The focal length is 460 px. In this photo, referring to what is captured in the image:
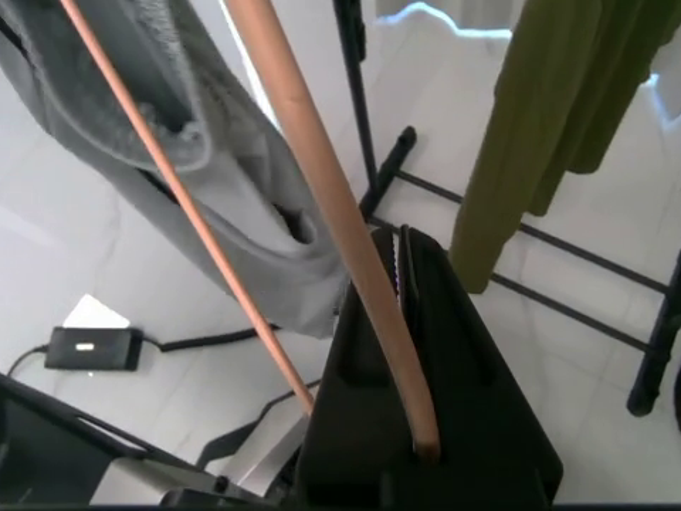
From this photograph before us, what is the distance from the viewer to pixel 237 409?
104.5 cm

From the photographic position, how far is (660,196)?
1076 millimetres

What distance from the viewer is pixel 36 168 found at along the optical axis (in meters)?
1.339

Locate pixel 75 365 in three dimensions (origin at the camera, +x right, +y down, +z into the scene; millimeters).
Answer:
(-622, 259, 1087)

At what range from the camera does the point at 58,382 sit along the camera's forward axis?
3.631 feet

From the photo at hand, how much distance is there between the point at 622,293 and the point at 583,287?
0.279 ft

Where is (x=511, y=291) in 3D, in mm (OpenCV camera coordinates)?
(398, 84, 1047)

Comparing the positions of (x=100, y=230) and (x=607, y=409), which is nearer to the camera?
(x=607, y=409)

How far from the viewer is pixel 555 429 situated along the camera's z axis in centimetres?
93.7

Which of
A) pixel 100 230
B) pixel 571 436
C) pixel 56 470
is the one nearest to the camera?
pixel 56 470

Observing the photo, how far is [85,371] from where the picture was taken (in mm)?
1104

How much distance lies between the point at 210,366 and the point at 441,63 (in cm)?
103.3

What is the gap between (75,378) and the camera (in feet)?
3.635

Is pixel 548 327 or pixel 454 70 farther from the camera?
pixel 454 70

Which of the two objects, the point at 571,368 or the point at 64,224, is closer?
the point at 571,368

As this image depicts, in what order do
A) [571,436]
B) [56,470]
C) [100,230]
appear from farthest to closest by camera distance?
1. [100,230]
2. [571,436]
3. [56,470]

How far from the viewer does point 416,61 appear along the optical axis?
1.309m

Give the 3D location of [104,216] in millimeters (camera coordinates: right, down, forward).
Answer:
(-637, -105, 1251)

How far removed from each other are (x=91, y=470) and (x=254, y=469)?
1.430 feet

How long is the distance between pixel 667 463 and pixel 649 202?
1.941ft

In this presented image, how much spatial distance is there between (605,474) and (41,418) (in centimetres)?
99.2

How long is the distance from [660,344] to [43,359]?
142.2 centimetres

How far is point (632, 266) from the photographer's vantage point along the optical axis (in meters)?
1.030
